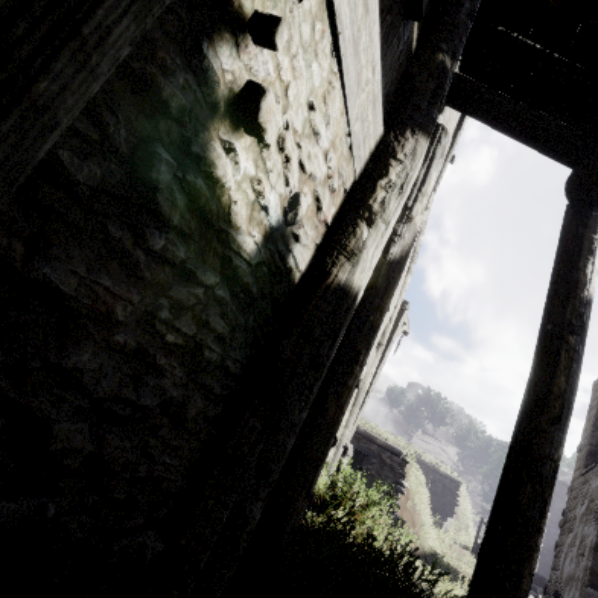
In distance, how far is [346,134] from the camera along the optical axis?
2623 mm

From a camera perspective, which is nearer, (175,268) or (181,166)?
(181,166)

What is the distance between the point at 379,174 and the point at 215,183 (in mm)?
1686

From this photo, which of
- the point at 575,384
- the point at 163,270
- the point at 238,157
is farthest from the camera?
the point at 575,384

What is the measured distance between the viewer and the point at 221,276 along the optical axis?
6.59ft

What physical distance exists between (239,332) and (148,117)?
130 centimetres

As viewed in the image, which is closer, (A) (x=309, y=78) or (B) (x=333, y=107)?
(A) (x=309, y=78)

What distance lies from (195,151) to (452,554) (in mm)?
26604

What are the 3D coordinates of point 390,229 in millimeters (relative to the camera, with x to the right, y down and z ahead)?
(614, -483, 3229)

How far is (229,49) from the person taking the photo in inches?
57.0

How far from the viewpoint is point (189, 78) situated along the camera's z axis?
1.34m

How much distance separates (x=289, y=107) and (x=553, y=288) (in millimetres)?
3978

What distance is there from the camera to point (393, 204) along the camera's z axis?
317 cm

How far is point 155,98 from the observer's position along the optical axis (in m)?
1.26

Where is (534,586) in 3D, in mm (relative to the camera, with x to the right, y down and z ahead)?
(12844, 15458, 27686)

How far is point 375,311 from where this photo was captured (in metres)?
5.08

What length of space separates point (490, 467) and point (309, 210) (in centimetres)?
7615

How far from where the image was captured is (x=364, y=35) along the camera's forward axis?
225 centimetres

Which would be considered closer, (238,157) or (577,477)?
(238,157)

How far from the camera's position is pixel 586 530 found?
619 inches

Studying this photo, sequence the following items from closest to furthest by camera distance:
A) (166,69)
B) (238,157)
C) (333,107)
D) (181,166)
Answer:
(166,69), (181,166), (238,157), (333,107)

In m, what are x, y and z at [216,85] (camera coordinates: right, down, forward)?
(-0.26, -0.67, 1.47)

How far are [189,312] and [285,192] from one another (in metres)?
0.73
